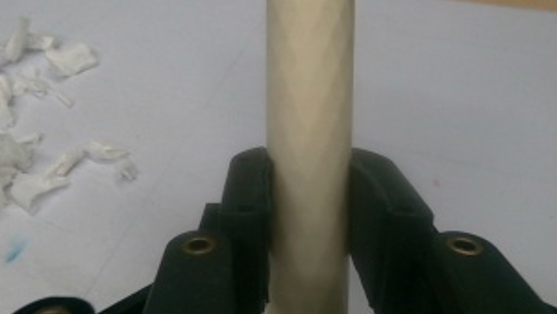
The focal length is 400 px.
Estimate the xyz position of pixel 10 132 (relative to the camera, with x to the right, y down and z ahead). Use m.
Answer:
(-0.160, -0.015, 0.238)

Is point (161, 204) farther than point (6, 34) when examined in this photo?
No

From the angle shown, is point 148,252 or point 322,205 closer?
point 322,205

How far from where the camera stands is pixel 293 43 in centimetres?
9.1

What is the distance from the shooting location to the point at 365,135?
22.3 cm

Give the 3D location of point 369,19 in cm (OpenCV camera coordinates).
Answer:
(6.4, -9.8, 29.0)

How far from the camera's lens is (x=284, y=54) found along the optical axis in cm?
9.3

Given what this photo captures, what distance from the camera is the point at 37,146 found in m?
0.229

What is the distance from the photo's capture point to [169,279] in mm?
63

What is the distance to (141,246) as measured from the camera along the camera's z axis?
18.7cm

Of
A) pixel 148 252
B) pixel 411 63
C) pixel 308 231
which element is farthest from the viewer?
pixel 411 63

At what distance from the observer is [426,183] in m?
0.202

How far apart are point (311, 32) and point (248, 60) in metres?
0.184

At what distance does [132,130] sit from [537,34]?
26.9cm

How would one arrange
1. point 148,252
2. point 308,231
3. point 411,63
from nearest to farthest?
point 308,231, point 148,252, point 411,63

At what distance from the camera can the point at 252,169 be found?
0.302 feet

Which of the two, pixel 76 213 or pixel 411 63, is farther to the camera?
pixel 411 63

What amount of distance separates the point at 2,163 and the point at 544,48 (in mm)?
336

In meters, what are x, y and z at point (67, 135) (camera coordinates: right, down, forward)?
(-0.123, -0.012, 0.234)

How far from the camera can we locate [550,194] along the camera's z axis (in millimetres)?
195

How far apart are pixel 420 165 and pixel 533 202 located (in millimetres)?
55

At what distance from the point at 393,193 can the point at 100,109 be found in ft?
0.705

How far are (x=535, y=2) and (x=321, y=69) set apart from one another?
0.315m
